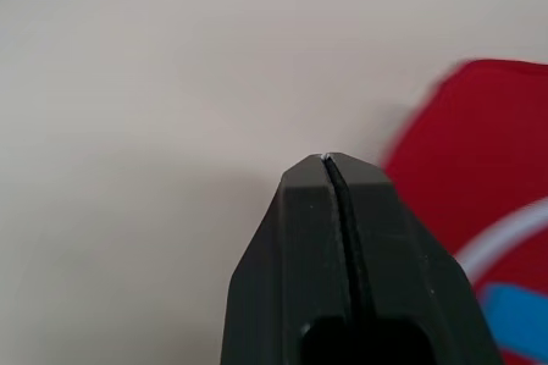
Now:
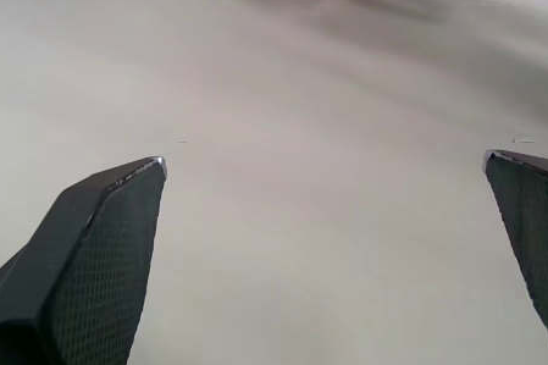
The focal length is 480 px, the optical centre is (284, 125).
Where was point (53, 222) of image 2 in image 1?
on the gripper
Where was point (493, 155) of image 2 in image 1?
on the gripper
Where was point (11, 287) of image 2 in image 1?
on the gripper
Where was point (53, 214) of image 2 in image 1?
on the gripper
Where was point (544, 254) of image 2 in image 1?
on the gripper
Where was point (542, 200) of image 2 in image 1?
on the gripper
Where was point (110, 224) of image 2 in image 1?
on the gripper
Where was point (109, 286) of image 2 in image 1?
on the gripper
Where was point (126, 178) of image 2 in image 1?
on the gripper
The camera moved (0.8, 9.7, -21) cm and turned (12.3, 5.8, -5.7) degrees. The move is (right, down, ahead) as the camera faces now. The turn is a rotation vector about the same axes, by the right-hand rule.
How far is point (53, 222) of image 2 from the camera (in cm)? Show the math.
Match in image 1: it moves with the camera, so can't triangulate
Depth ≈ 6.8 cm
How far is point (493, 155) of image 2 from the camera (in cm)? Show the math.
Match in image 1: it moves with the camera, so can't triangulate
Depth ≈ 10.3 cm
